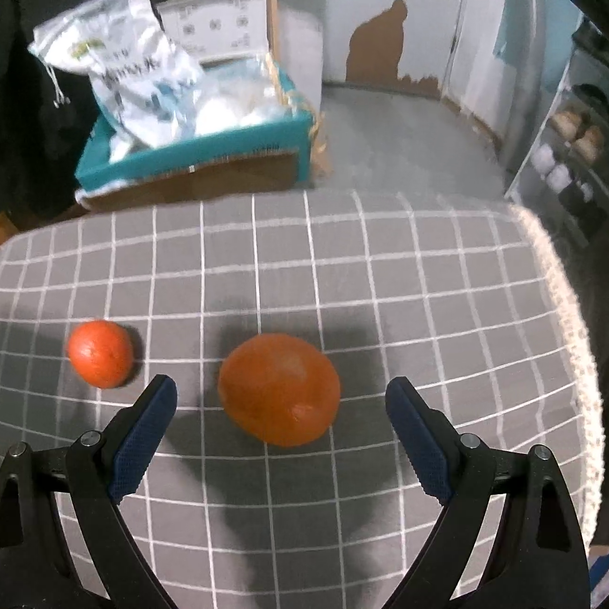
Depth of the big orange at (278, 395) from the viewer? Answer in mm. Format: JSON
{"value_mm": 123}
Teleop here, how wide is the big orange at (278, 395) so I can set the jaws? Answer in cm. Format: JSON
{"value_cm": 6.2}
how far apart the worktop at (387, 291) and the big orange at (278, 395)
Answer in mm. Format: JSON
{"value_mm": 119}
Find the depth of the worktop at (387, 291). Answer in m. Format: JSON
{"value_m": 0.198}
